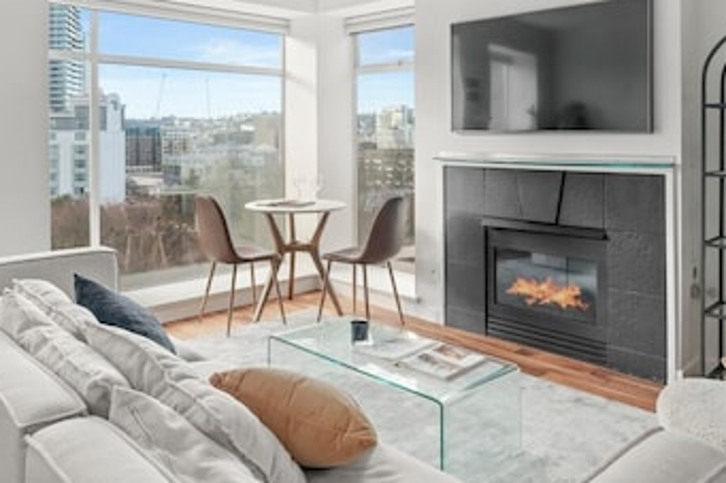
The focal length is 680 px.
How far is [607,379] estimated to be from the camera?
363 centimetres

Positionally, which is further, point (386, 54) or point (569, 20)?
point (386, 54)

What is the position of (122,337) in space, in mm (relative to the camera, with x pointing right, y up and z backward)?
(-567, -220, -1597)

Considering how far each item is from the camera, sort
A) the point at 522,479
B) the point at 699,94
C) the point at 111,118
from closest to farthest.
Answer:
1. the point at 522,479
2. the point at 699,94
3. the point at 111,118

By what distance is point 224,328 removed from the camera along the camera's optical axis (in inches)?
175

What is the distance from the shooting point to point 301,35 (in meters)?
5.44

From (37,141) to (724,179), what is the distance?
3763 millimetres

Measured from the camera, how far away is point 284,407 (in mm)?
1632

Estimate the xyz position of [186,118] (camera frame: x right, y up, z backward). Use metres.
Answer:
(-1.35, 0.94, -5.00)

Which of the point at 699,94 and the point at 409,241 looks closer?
the point at 699,94

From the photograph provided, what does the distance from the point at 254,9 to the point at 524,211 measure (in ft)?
8.48

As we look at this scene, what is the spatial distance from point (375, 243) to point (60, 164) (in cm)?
213

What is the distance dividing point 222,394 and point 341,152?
4148mm

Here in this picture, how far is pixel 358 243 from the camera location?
5599mm

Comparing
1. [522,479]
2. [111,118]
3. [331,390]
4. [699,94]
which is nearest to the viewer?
[331,390]

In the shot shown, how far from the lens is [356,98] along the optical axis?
5.41 m

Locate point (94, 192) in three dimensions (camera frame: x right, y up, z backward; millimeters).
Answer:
(-1828, 339, -4504)

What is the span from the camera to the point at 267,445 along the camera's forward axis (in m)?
1.48

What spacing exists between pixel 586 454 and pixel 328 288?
2.19 meters

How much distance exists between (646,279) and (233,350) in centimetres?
229

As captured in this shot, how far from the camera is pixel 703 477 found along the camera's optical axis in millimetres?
1173

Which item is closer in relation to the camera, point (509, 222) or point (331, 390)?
point (331, 390)

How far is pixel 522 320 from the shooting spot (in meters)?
4.19
